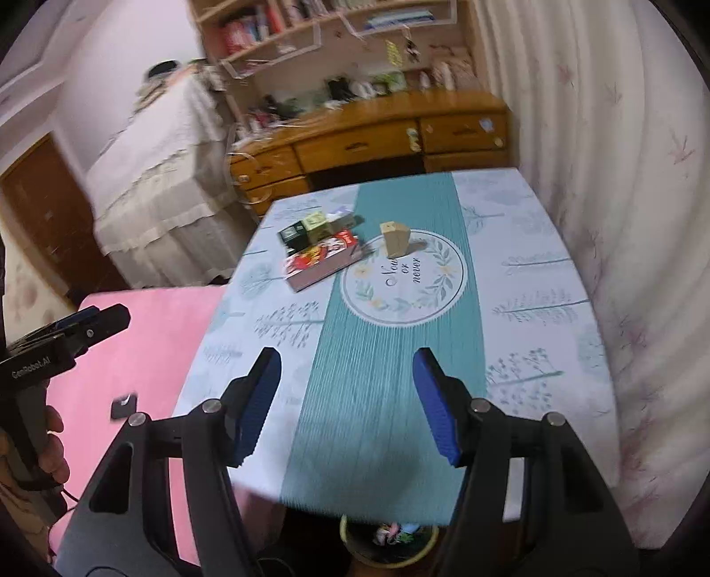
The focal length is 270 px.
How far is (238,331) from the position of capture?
530 mm

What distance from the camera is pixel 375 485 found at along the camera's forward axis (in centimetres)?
28.7

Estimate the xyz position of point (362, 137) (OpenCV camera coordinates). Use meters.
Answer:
(0.066, -0.664, 1.120)

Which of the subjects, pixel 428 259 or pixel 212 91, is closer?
pixel 428 259

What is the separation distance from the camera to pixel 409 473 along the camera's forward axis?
0.941 ft

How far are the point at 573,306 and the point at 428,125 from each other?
3.282 ft

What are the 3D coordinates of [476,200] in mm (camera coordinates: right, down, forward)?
(310, -200, 591)

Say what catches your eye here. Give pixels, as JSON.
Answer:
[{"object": "bin", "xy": [392, 547]}]

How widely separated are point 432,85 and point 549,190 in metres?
1.097

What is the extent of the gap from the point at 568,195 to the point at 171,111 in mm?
1918

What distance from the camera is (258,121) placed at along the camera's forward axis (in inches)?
56.08

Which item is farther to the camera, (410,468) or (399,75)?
(399,75)

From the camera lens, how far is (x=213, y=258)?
1.652m

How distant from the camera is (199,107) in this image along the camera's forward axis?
114.7 cm

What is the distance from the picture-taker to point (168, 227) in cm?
151.5

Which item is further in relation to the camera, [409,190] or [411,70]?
[411,70]

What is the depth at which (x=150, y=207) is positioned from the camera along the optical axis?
141.3 cm

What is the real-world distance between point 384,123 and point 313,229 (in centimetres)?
80.1
